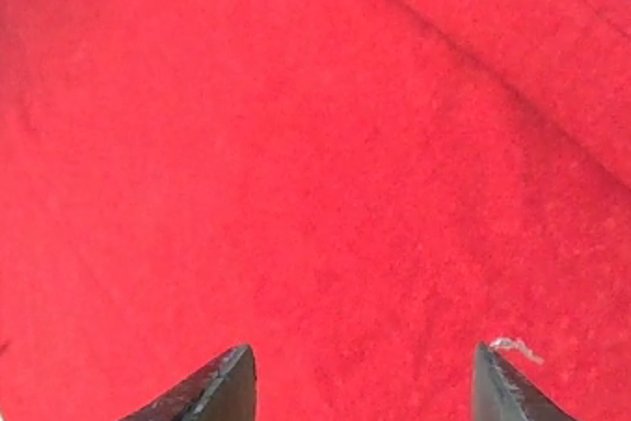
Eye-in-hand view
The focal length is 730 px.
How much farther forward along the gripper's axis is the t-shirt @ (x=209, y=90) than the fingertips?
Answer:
221 mm
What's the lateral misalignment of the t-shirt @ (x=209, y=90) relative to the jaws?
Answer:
left 85 mm
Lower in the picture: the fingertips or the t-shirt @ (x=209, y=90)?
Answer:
the fingertips
